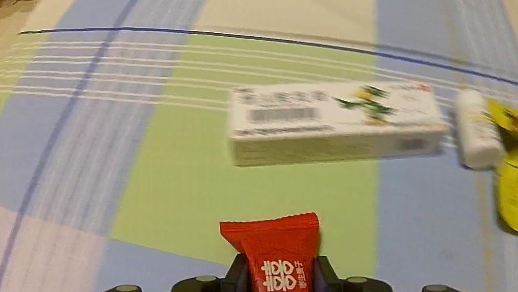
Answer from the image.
**Question:** I'm curious, which is larger in real life, the small white bottle or the white medicine box @ (332, 124)?
[1] the white medicine box
[2] the small white bottle
**Answer:** 1

**Question:** Is the small white bottle sitting left or right of the red candy packet in the photo?
[1] right
[2] left
**Answer:** 1

**Question:** Tell me whether the small white bottle is left or right of the white medicine box @ (332, 124) in the image.
[1] left
[2] right
**Answer:** 2

**Question:** Hey, in this wrist-cam shot, is the white medicine box @ (332, 124) down or up from the red candy packet?
[1] up
[2] down
**Answer:** 1

**Question:** With respect to the picture, does the red candy packet head down or up to reach the small white bottle?
[1] up
[2] down
**Answer:** 1

